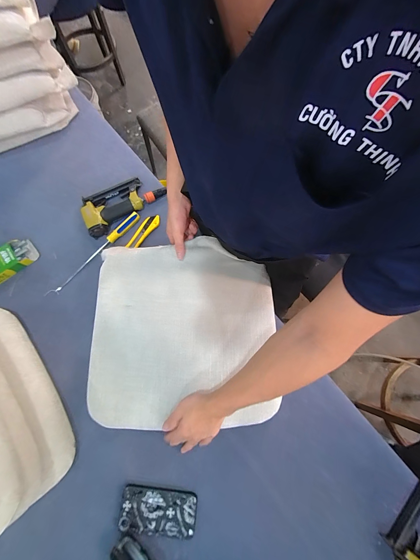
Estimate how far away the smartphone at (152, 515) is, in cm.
51.3
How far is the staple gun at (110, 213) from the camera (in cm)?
73.0
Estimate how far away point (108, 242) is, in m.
0.672
